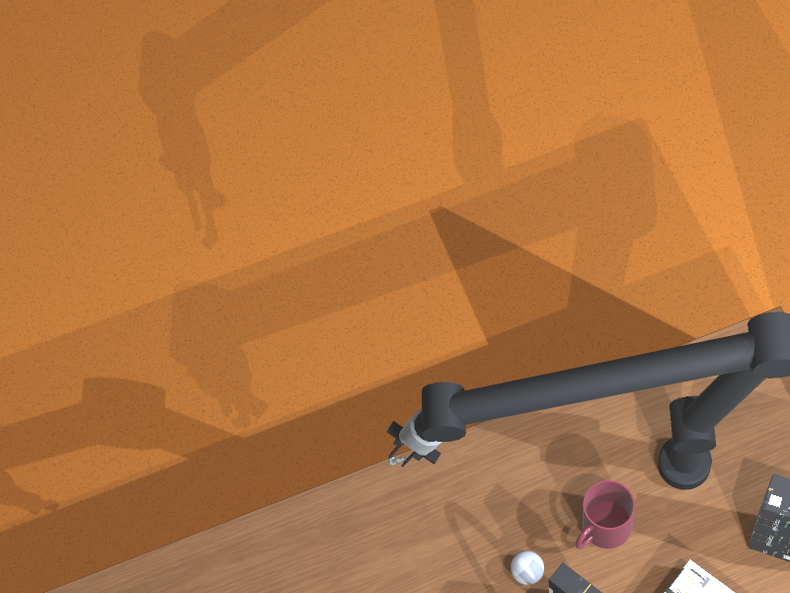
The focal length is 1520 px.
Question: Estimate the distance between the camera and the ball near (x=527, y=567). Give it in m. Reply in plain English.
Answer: Roughly 2.6 metres from the viewpoint.

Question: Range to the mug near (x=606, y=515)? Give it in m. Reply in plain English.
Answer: About 2.6 metres.

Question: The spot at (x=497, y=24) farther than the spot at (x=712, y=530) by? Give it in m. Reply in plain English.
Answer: My estimate is 1.3 metres.

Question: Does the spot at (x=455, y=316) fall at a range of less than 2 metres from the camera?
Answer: No

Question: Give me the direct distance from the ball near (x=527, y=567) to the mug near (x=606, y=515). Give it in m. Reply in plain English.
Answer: About 0.2 metres apart.

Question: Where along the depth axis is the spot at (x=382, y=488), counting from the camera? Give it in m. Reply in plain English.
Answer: I'd estimate 2.7 metres.

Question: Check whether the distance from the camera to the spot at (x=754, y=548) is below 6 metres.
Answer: Yes

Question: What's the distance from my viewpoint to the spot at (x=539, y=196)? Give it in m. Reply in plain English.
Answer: It's 3.6 metres away.

